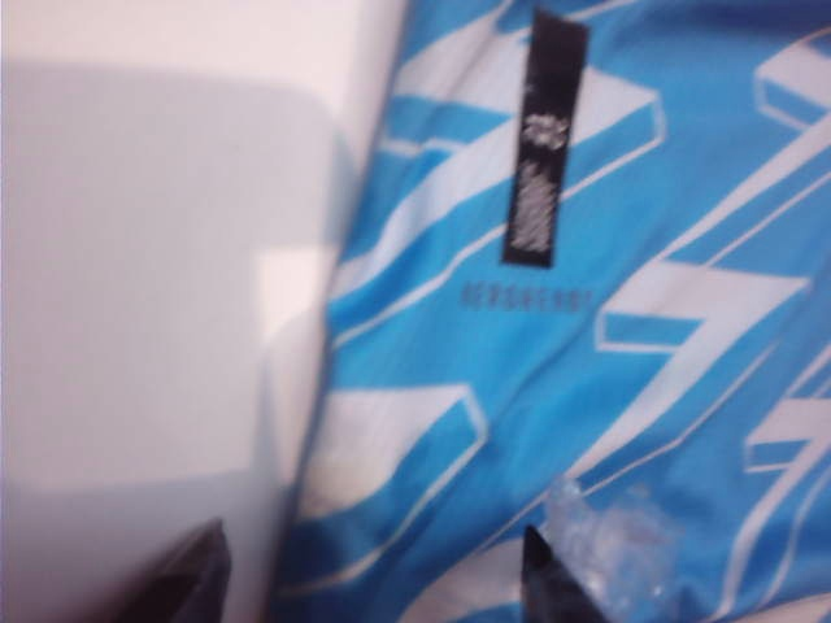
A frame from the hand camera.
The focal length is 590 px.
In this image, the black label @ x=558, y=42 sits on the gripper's right.
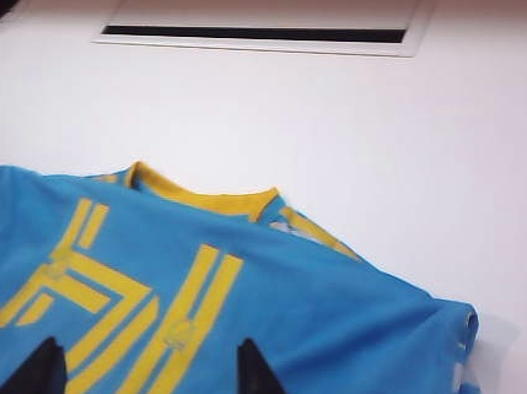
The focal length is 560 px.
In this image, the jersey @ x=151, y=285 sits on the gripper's left.
